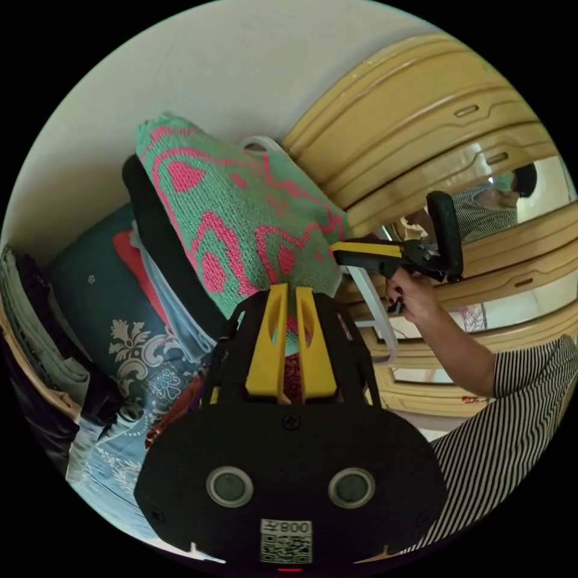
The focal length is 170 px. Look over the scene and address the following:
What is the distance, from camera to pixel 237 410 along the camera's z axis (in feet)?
0.163

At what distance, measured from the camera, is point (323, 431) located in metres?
0.044
